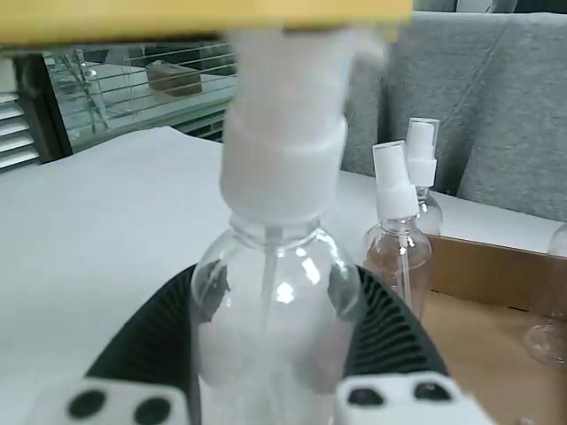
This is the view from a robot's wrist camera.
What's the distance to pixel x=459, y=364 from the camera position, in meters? 0.271 meters from the camera.
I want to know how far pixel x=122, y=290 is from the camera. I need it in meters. About 0.356 meters.
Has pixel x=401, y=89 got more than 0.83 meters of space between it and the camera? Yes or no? No
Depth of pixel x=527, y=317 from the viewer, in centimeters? The depth is 30.6 centimeters.
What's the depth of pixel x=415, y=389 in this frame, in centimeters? 7.4 centimeters from the camera.
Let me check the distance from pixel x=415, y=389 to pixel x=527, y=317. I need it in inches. It comes to 11.1 inches.
